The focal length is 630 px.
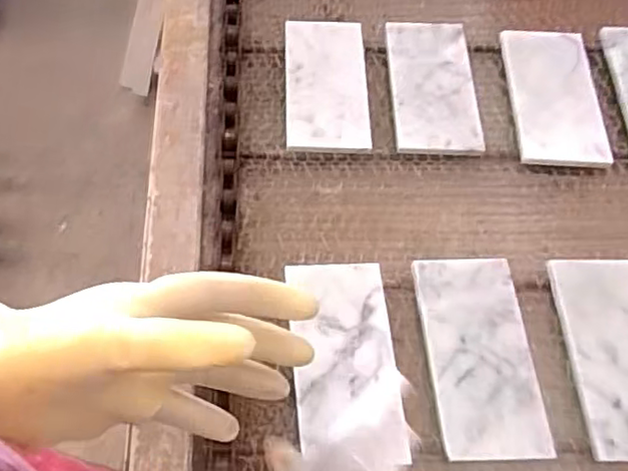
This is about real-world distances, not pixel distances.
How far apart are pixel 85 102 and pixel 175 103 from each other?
4.223 feet

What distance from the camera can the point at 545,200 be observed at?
0.632 m

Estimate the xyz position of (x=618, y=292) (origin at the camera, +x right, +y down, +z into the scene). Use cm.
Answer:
(24.4, 4.4, 57.0)

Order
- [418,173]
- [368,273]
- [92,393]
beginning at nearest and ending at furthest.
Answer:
[92,393], [368,273], [418,173]

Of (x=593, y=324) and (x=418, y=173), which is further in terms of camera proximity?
(x=418, y=173)

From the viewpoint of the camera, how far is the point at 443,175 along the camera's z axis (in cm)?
62.5

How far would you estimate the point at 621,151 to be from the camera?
65.8cm

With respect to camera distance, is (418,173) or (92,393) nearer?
(92,393)

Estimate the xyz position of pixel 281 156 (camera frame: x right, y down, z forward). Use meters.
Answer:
(-0.035, -0.077, 0.607)

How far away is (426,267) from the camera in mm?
555

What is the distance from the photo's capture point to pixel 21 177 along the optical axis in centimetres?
147.5

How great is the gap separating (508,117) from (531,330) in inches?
8.70

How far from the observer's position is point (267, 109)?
2.076 feet

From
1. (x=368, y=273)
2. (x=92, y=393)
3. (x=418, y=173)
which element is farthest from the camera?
(x=418, y=173)

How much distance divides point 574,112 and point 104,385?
1.754ft

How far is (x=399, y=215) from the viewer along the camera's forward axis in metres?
0.606

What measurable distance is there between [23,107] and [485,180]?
5.496ft

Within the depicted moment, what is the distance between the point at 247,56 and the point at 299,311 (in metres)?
0.395

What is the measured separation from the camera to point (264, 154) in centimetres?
60.5

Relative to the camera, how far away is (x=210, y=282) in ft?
1.065

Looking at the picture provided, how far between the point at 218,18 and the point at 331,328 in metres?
0.373

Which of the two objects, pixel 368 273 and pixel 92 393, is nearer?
pixel 92 393

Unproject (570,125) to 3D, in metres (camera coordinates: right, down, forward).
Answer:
(0.237, -0.107, 0.641)
